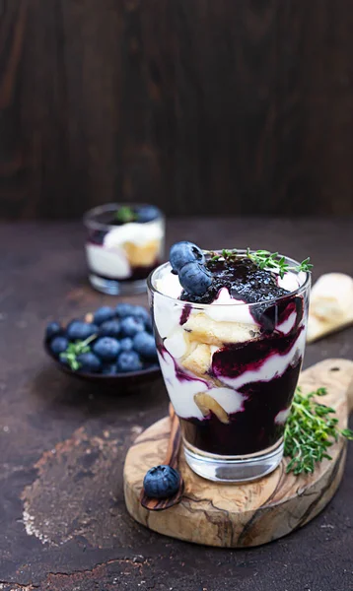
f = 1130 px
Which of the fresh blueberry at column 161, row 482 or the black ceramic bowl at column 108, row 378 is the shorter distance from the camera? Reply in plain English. Between the fresh blueberry at column 161, row 482 and the black ceramic bowl at column 108, row 378, the one that comes first in depth is the fresh blueberry.
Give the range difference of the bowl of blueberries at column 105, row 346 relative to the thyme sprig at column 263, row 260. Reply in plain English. The range offset of the bowl of blueberries at column 105, row 346 beyond the thyme sprig at column 263, row 260 is 117 mm.
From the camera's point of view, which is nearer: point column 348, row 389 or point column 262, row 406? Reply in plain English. Weighing point column 348, row 389 against point column 262, row 406 for camera distance, the nearer is point column 262, row 406.
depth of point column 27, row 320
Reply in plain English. Point column 27, row 320 is at a depth of 771 mm.
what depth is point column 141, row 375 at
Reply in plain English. Point column 141, row 375 is at a depth of 634 mm.
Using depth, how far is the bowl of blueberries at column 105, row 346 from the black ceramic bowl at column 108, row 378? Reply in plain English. From the bowl of blueberries at column 105, row 346 to the black ceramic bowl at column 108, row 378 it is 21 mm.
